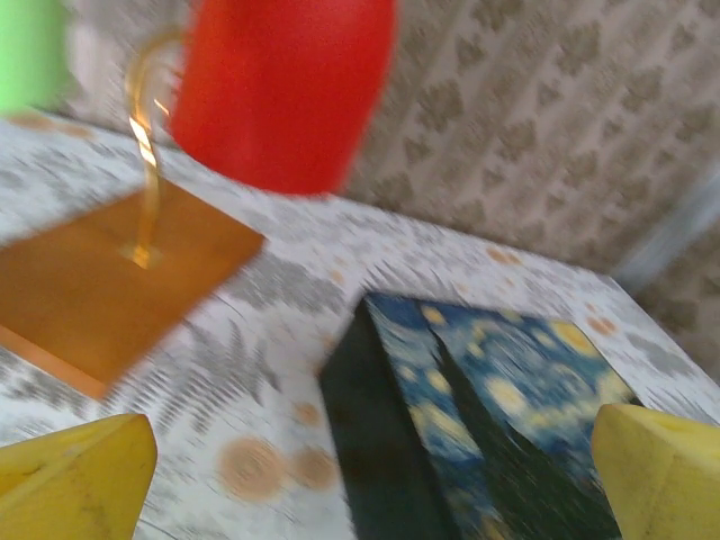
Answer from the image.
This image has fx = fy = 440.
How far should the end effector advance along its axis to be level with the Starry Night painted box at column 464, row 407, in inches? Return JSON. -> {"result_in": 5.0}
How far should the end effector advance along its axis to be level with the gold stem at column 153, row 186, in inches? Return JSON. -> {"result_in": 8.9}
Is the Starry Night painted box at column 464, row 407 within 2 in of the gripper's line of approach? Return JSON. -> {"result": false}
Which way should I jog the tool to line it up with the gold stem at column 153, row 186, left or right? Return JSON. -> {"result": "left"}
